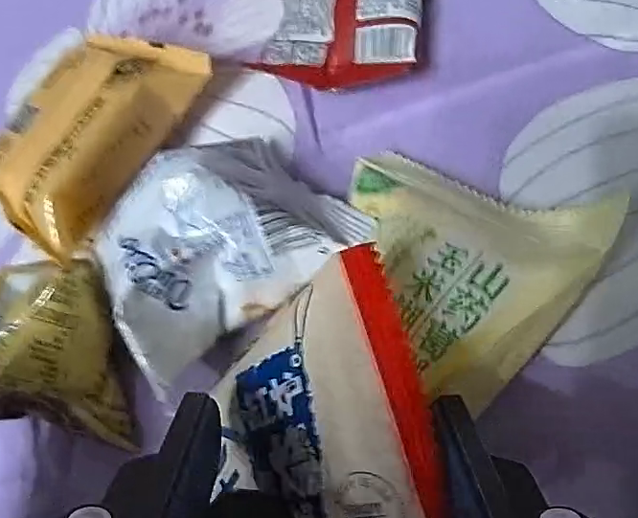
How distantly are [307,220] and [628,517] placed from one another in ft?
0.346

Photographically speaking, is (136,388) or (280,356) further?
(136,388)

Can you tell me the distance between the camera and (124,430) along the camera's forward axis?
0.180 m

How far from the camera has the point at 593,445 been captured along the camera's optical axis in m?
0.118

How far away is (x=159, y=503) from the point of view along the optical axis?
8.3 cm

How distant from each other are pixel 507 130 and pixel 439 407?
0.290 feet

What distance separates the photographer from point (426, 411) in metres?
0.108

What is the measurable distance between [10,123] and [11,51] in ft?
0.646

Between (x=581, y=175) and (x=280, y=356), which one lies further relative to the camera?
(x=581, y=175)

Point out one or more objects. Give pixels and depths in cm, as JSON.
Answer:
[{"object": "pale green packet", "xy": [497, 274], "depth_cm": 12.5}]

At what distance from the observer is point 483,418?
0.434 feet

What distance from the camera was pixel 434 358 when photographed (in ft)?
0.406

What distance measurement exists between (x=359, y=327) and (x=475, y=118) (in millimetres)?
84

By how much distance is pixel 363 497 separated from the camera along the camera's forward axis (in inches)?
4.08

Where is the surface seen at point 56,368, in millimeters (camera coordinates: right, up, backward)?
(-80, -34, -167)

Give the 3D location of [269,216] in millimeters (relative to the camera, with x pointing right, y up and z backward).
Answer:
(-12, 10, -145)

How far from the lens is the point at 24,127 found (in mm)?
203

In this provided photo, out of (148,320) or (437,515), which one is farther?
(148,320)
